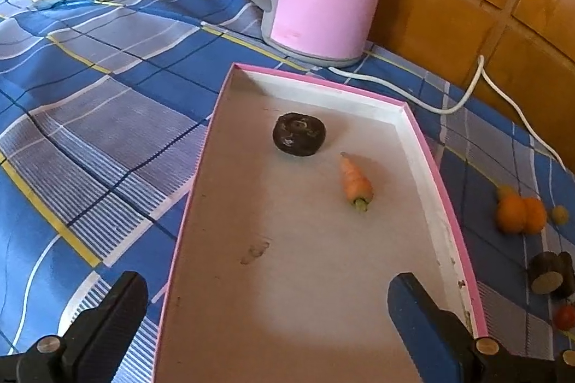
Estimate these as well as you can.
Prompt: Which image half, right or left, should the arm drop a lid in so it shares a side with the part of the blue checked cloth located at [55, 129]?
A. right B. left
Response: B.

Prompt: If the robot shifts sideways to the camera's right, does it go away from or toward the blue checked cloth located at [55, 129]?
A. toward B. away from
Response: B.

